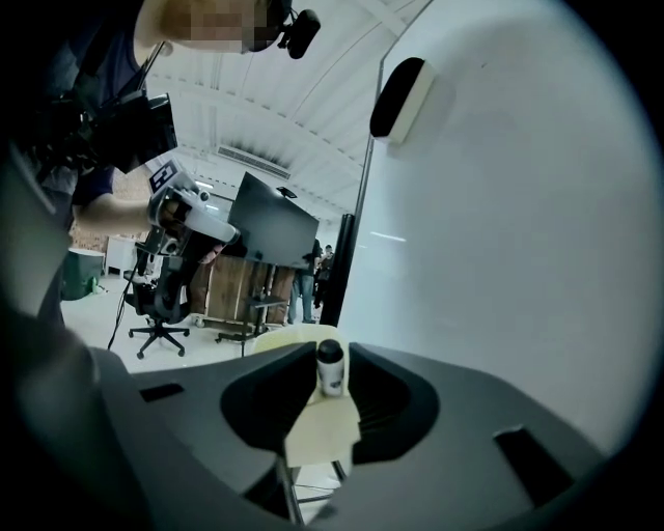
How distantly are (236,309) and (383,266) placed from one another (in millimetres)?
2134

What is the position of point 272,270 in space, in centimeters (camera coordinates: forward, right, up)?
(181.0, -70.1, -8.7)

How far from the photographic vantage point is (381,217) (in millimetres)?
161

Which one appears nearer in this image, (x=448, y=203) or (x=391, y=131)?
(x=448, y=203)

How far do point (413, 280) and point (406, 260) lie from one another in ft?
0.058

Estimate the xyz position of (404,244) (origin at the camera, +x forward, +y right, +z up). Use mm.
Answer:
(123, 61, 16)

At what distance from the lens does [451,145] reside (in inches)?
3.29

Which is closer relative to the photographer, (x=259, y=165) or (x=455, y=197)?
(x=455, y=197)

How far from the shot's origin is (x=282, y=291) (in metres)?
2.030

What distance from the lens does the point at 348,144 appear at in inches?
81.92

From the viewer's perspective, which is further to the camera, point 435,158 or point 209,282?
point 209,282

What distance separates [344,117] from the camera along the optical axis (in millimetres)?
1581

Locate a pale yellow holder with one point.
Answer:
(320,435)

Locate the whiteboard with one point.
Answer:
(499, 228)

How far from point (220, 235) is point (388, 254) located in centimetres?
21.9

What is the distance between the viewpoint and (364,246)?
18.3 centimetres

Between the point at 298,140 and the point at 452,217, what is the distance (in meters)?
2.581

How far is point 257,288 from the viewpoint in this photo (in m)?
1.658

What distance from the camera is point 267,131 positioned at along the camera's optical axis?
6.382ft

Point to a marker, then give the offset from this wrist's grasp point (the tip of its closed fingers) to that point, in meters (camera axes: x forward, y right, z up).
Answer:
[330, 370], offset (-0.017, 0.007, -0.017)
